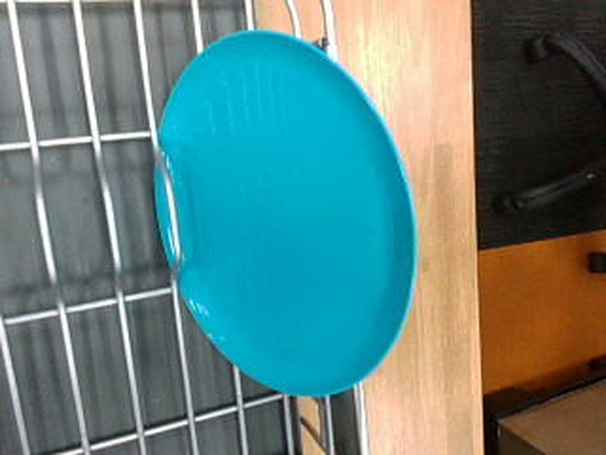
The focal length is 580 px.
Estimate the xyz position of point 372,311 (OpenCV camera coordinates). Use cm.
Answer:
(2.6, 3.8, 25.6)

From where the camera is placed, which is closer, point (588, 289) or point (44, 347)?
point (44, 347)

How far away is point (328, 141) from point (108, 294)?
0.567ft

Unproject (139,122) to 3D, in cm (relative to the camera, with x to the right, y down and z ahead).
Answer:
(-10.1, -6.1, 34.0)

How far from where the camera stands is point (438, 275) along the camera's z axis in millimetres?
467

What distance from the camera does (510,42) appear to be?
51.68 inches

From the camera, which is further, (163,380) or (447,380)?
(447,380)

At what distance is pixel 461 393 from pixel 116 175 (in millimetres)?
332

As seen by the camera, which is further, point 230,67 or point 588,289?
point 588,289

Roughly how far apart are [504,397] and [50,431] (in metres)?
1.314

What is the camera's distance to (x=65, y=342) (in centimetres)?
31.9

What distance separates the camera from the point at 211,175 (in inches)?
12.40

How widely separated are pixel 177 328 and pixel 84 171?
0.346 feet

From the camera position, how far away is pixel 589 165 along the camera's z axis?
4.257 feet

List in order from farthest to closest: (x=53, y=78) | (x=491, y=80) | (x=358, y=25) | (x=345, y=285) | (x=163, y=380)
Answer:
(x=491, y=80)
(x=358, y=25)
(x=163, y=380)
(x=53, y=78)
(x=345, y=285)

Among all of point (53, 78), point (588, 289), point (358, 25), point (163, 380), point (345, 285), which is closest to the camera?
point (345, 285)

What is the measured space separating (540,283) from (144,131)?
1308mm

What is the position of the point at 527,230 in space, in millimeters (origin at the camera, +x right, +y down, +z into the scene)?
(521, 9, 1414)

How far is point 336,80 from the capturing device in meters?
0.240

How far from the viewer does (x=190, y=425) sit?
355 millimetres

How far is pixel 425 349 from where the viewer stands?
18.60 inches

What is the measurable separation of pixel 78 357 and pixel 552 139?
1.301 m

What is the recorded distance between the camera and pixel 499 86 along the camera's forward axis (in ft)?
4.326
